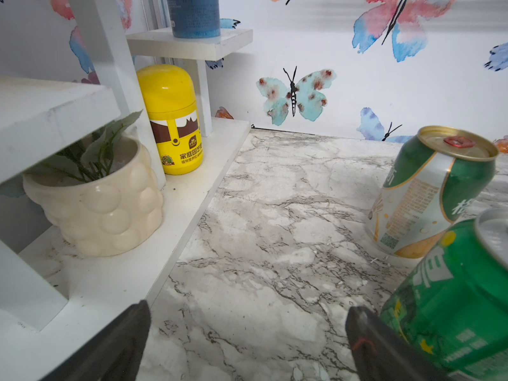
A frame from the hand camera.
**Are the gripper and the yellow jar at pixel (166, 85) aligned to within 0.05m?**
no

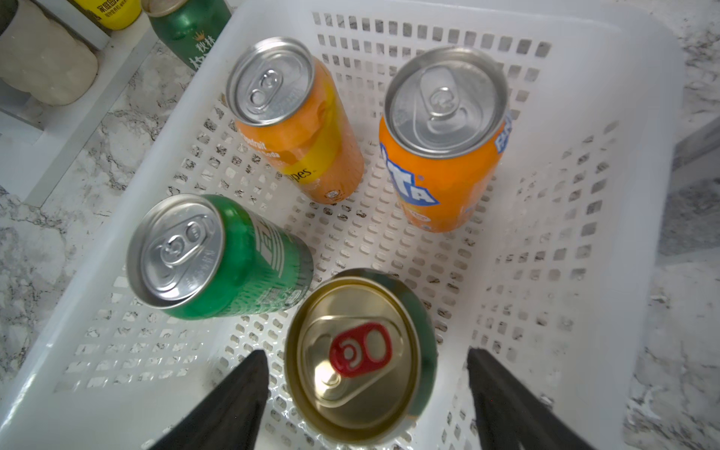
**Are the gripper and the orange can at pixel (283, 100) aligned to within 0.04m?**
no

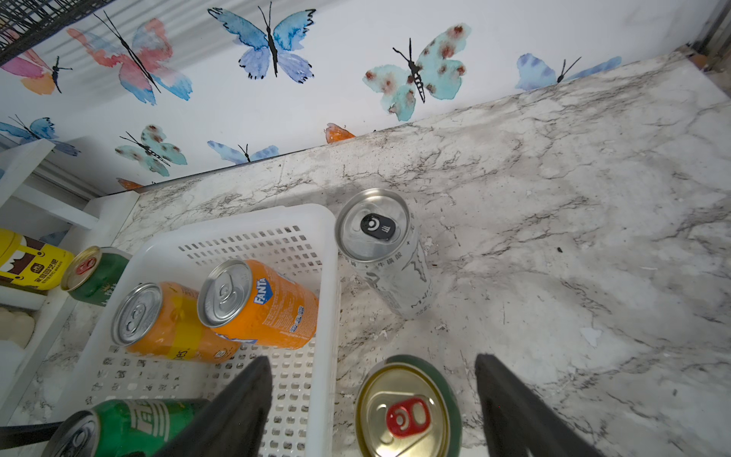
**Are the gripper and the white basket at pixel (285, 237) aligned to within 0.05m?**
no

